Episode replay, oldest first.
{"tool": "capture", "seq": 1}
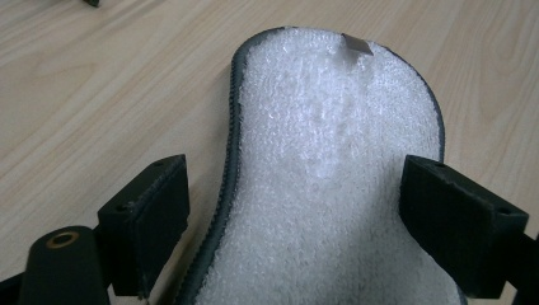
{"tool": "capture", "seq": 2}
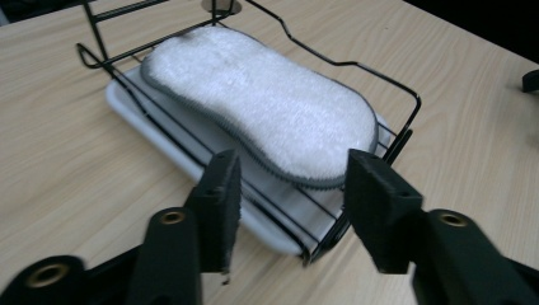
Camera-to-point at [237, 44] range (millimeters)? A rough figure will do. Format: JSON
{"answer_mm": 196}
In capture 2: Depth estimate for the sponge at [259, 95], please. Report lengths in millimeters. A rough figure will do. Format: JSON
{"answer_mm": 171}
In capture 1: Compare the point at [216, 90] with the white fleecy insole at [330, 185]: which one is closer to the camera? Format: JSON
{"answer": "white fleecy insole at [330, 185]"}
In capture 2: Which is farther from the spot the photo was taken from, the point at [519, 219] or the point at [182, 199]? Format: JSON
{"answer": "point at [519, 219]"}
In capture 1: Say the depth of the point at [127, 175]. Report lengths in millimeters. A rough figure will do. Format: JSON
{"answer_mm": 105}
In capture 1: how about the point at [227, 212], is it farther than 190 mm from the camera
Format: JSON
{"answer": false}
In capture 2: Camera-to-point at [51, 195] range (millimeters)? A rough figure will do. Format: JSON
{"answer_mm": 169}
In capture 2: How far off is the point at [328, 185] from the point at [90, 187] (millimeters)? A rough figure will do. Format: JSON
{"answer_mm": 149}
